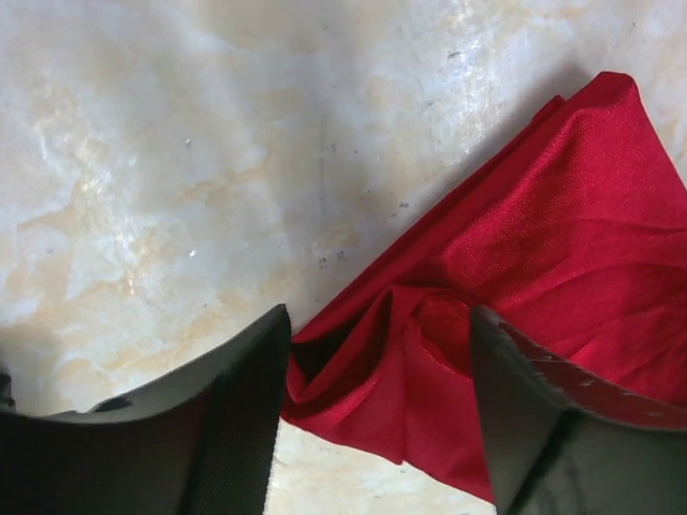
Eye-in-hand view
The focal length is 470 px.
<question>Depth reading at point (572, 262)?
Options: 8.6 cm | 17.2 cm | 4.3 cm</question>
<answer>17.2 cm</answer>
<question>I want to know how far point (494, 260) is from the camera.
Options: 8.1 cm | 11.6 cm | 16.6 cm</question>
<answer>16.6 cm</answer>
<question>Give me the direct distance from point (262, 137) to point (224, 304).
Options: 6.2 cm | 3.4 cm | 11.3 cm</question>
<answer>6.2 cm</answer>
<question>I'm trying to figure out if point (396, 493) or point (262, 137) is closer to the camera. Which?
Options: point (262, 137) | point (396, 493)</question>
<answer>point (262, 137)</answer>
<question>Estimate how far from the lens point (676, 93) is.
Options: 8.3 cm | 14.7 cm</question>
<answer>14.7 cm</answer>
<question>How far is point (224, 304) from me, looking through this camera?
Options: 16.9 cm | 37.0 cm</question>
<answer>16.9 cm</answer>
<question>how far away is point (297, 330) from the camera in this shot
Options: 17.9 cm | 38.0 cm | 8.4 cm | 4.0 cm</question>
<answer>17.9 cm</answer>
